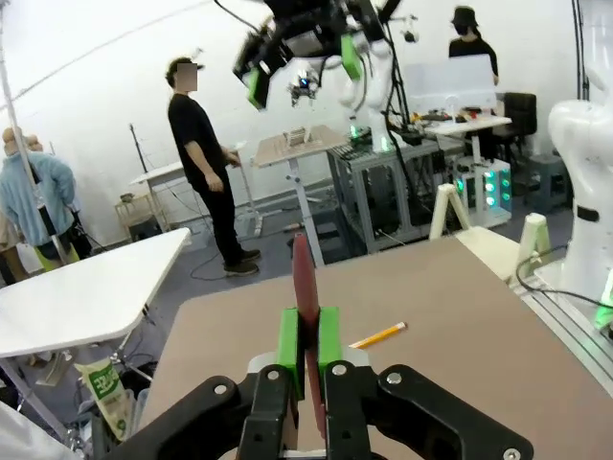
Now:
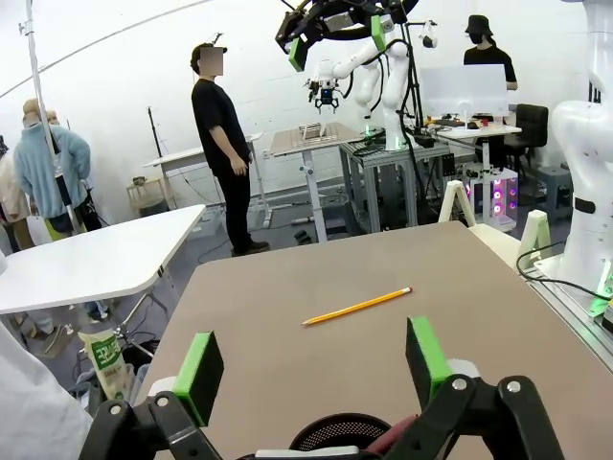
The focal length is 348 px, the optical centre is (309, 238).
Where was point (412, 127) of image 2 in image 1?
[398, 125]
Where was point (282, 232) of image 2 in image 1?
[273, 239]
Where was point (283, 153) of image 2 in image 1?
[268, 163]
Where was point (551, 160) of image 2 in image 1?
[542, 147]
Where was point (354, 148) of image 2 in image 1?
[341, 151]
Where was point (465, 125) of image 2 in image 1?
[452, 119]
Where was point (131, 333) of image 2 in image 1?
[129, 357]
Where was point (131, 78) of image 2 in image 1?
[111, 94]
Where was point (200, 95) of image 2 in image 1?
[176, 111]
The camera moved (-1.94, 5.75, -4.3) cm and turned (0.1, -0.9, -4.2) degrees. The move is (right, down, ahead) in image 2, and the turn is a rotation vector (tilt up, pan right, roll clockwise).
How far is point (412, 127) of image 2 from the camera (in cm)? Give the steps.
Same point in image 1: (398, 125)
Lens distortion: too large to triangulate
Depth by eye ~ 262.2 cm
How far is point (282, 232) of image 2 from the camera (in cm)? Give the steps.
Same point in image 1: (273, 239)
Lens distortion: small
Corrected for the turn = (273, 239) rotated by (-0.1, 0.9, 4.2) degrees = (279, 237)
Shift in y = 237 - 232 = 5 px, too small to triangulate
Depth by eye ~ 328.6 cm
